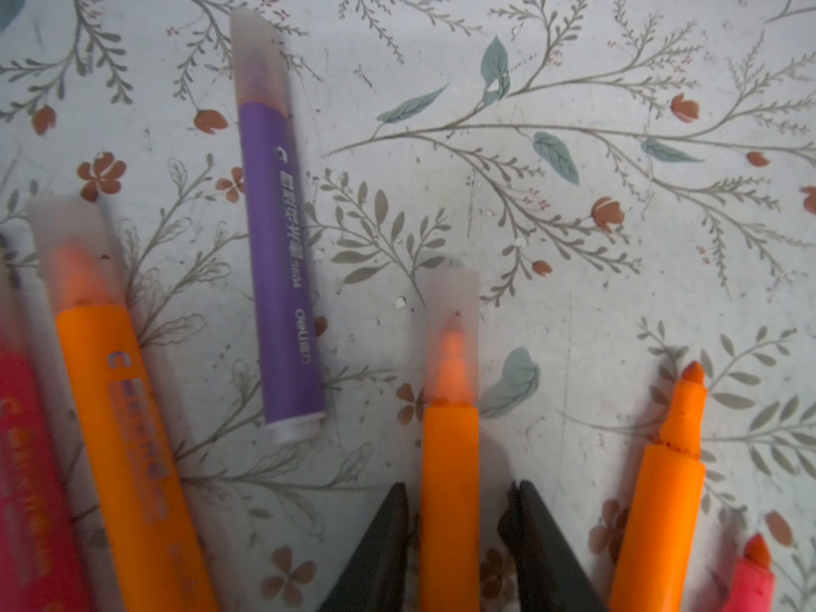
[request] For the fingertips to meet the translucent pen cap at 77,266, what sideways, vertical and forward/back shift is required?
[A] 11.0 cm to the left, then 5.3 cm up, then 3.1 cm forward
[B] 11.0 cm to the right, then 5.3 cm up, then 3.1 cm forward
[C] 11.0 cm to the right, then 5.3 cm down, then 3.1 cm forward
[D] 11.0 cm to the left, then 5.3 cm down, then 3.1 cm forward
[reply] A
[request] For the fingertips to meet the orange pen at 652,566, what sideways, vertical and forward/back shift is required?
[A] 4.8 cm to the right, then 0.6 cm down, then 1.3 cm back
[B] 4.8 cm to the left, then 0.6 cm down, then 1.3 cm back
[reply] A
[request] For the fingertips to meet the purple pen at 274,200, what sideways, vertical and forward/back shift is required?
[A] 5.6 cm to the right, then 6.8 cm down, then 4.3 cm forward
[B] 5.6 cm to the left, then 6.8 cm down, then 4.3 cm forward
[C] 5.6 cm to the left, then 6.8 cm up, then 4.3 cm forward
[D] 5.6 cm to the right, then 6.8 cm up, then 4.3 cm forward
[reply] C
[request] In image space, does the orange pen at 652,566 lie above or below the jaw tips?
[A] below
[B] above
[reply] A
